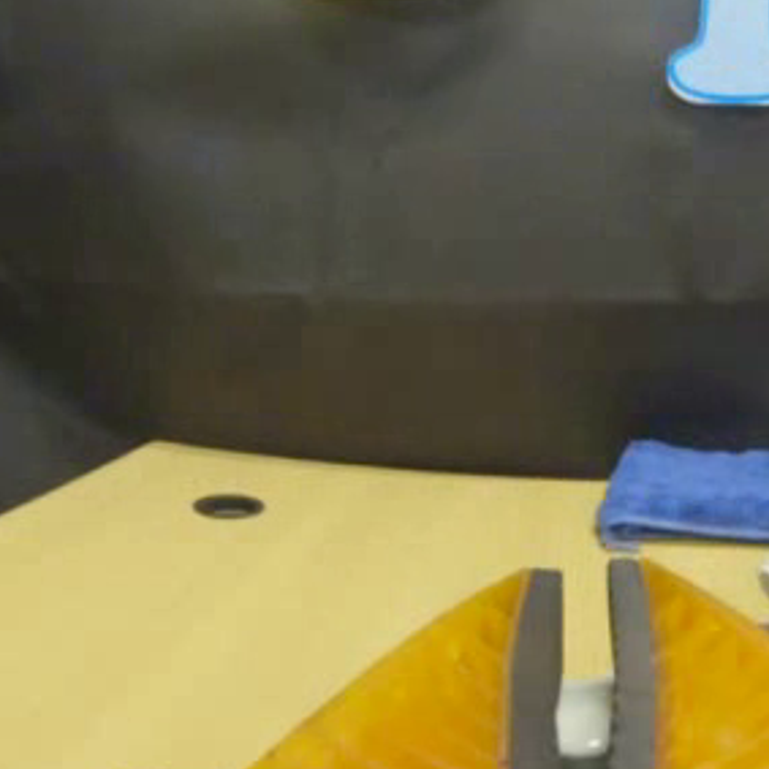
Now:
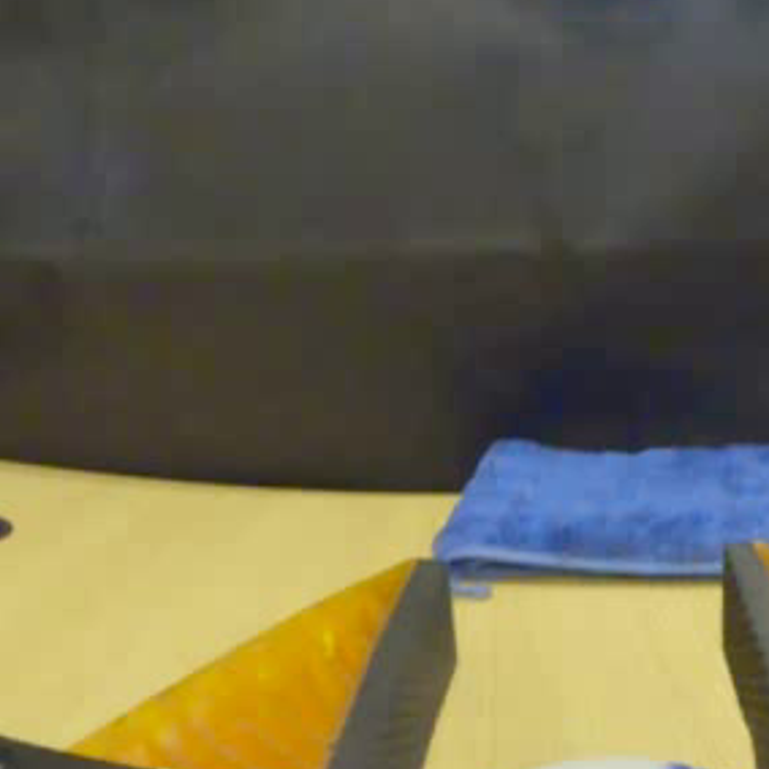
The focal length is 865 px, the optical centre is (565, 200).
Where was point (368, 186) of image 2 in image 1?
[556, 247]
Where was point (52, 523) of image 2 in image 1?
[294, 501]
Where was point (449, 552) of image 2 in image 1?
[609, 520]
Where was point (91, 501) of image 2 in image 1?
[318, 483]
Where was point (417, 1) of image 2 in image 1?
[596, 106]
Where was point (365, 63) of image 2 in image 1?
[555, 153]
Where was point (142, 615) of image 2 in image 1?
[393, 562]
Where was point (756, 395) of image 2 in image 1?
out of view
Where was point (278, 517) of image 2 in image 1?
[471, 494]
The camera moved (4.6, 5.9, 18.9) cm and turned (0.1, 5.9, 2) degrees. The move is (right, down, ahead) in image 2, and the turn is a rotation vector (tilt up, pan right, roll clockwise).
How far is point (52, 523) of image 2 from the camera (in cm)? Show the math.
Match in image 1: (294, 501)
Lens distortion: too large to triangulate
Estimated depth ≈ 46.4 cm
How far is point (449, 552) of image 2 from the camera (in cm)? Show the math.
Match in image 1: (609, 520)
Lens distortion: too large to triangulate
Estimated depth ≈ 45.0 cm
